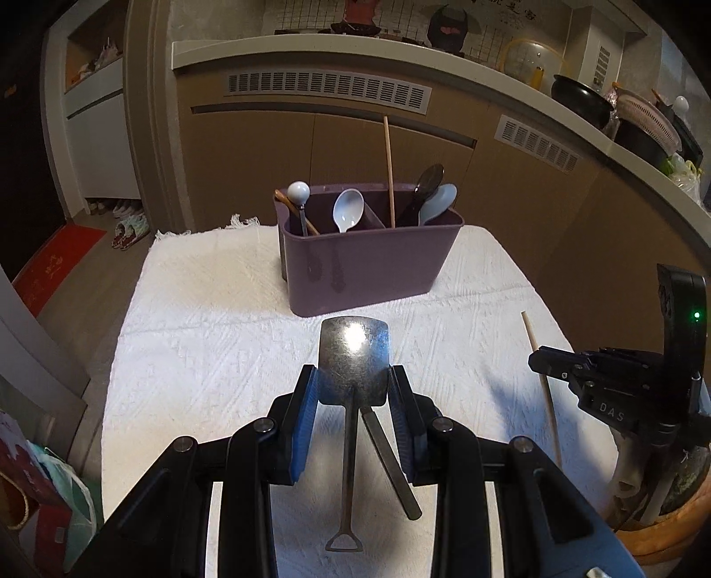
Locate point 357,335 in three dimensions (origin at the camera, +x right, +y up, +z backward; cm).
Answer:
(0.1, -1.5, -12.4)

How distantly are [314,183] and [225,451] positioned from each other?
832 mm

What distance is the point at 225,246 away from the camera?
34.4 cm

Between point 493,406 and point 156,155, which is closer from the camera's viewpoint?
point 493,406

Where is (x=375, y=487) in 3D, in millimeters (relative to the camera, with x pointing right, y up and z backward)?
(17, -150, -186)

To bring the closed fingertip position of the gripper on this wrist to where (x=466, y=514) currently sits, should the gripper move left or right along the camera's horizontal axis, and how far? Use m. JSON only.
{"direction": "right", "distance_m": 0.025}

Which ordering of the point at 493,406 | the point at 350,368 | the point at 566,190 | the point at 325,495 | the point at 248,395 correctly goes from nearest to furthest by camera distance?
the point at 350,368
the point at 325,495
the point at 248,395
the point at 493,406
the point at 566,190

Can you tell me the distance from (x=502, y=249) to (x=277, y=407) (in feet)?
1.603

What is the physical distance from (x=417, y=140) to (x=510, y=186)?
302 mm

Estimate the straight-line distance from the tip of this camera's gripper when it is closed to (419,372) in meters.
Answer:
0.153

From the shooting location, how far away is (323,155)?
712 millimetres

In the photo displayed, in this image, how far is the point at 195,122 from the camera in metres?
0.650

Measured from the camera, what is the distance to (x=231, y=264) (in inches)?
12.78

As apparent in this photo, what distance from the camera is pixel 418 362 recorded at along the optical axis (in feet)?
0.894

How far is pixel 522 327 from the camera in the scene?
32.7cm

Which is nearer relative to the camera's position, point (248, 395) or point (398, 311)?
point (248, 395)

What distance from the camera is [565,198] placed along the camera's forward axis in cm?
61.5

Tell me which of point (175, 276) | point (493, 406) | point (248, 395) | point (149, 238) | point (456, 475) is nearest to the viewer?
point (456, 475)

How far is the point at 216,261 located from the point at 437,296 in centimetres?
29.1

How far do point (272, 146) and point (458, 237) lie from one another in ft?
2.031

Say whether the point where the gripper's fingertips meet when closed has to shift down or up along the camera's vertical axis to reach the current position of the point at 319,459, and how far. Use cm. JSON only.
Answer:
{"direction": "down", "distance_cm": 9.3}

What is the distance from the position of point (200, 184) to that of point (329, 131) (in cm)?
53.6

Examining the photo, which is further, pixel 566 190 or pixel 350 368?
pixel 566 190

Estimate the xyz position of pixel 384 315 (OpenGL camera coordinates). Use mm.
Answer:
(34, -15, -306)

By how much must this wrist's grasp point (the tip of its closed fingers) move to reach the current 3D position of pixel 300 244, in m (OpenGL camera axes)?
(-0.043, 0.082, -0.083)

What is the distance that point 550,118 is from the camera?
460 mm

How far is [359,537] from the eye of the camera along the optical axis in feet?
0.505
